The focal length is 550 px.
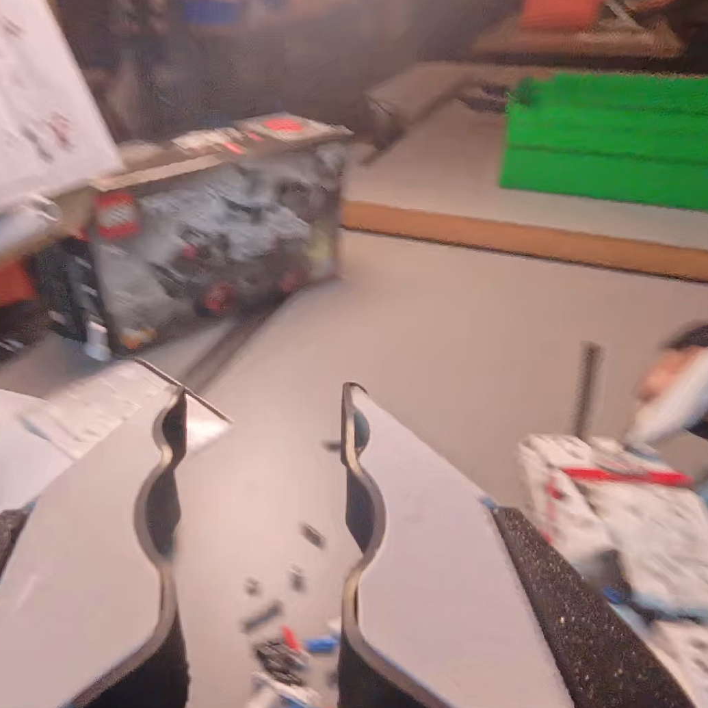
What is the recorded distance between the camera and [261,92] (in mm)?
674

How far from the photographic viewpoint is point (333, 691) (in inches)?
9.50

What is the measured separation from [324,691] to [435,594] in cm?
21.0

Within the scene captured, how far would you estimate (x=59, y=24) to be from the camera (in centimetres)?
50.6

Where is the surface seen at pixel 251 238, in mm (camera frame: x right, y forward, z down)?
(-99, 516, -100)

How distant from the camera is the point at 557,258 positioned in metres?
0.695

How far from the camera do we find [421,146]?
96.0cm

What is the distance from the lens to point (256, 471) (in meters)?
0.362

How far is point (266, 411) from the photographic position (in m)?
0.420

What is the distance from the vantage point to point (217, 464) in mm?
364

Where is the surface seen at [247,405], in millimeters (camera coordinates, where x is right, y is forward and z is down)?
(-87, 423, 42)

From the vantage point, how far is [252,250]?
523mm

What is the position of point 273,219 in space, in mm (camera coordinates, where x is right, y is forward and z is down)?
(-80, 528, -117)
